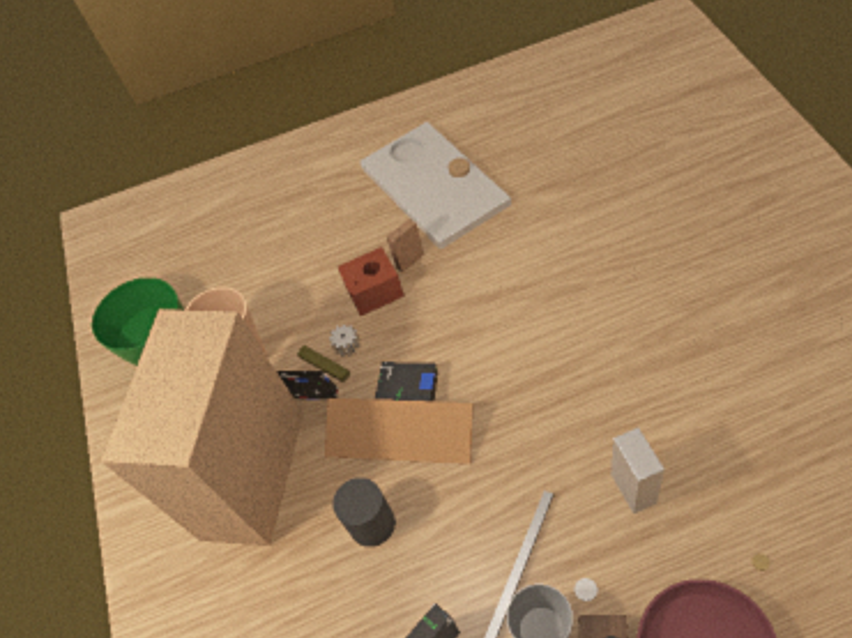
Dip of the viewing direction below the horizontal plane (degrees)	53 deg
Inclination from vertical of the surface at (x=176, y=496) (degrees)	0 deg
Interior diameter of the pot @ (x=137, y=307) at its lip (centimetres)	11.4 centimetres
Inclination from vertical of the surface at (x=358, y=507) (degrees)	89 deg
